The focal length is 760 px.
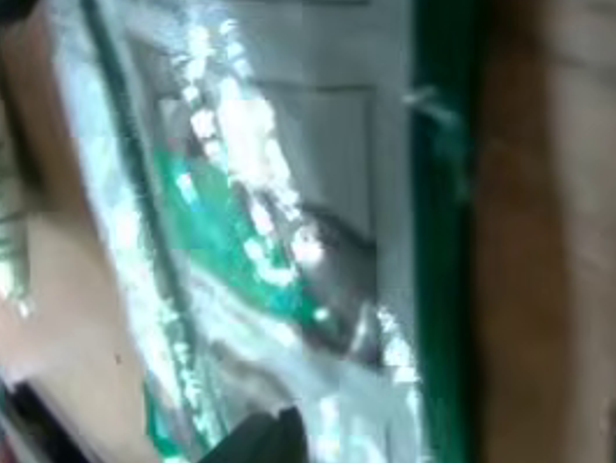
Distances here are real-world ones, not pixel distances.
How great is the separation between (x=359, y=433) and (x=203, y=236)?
4.9 cm

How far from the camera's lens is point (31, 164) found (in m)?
0.27

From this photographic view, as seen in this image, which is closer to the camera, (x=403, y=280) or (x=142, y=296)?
(x=403, y=280)

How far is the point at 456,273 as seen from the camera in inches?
4.31

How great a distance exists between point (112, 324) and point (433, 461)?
17.9 centimetres

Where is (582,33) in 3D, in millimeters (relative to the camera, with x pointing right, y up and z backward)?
(29, 21, -74)

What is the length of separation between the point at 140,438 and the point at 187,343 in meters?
0.15

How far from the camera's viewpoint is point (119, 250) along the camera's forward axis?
8.01 inches

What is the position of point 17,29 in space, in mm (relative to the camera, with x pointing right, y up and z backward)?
(-78, 56, -220)

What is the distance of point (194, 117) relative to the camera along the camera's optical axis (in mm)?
139

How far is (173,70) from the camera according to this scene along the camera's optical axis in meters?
0.14

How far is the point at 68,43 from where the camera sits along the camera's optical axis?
0.18 m

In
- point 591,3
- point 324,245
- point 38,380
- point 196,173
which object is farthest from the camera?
point 38,380

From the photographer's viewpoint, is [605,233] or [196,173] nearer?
[605,233]

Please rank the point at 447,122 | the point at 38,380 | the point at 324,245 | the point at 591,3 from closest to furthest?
the point at 591,3 → the point at 447,122 → the point at 324,245 → the point at 38,380

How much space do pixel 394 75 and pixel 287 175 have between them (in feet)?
0.10

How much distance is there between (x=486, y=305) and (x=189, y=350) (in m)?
0.10

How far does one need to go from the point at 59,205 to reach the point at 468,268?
195 mm

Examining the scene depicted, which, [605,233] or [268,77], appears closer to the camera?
[605,233]

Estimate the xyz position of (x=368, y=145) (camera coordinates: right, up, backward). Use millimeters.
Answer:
(9, 12, -106)

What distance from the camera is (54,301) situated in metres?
0.35

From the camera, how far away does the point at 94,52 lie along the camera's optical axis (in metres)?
0.17

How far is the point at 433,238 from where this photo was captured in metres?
0.11
